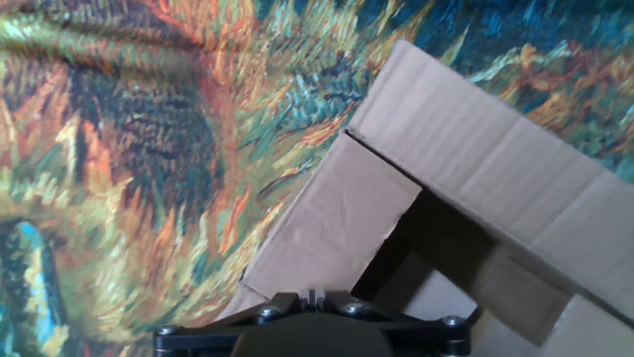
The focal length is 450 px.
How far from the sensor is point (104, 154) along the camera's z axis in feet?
1.35

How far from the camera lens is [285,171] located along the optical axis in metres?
0.40

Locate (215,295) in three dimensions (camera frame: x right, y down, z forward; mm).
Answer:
(-92, 106, 395)

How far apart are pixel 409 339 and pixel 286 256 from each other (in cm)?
13.5

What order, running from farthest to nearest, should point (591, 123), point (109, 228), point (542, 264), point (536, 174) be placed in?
point (109, 228) > point (591, 123) > point (542, 264) > point (536, 174)

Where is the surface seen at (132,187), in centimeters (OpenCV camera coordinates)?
(-17.0, 1.2, 40.8)

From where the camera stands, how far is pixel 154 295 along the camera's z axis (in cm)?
40.1

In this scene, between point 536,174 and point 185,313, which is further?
point 185,313

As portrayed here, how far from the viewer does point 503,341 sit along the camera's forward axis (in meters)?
0.31

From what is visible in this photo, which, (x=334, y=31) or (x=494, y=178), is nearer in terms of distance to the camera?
(x=494, y=178)

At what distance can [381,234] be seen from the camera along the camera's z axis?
239 millimetres

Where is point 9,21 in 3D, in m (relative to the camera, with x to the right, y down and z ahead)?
(-0.289, -0.142, 0.416)

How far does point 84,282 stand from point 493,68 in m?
0.41

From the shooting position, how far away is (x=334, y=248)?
24.3 centimetres

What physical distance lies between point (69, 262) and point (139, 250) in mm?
67

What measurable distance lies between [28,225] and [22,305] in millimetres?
74

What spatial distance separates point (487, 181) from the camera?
0.23 m

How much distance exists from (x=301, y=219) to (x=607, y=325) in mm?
165

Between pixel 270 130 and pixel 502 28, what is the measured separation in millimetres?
217

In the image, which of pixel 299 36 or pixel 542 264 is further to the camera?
pixel 299 36

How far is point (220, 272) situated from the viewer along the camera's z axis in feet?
1.30

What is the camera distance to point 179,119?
40.8cm

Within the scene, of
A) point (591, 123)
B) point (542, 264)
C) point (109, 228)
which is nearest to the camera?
point (542, 264)
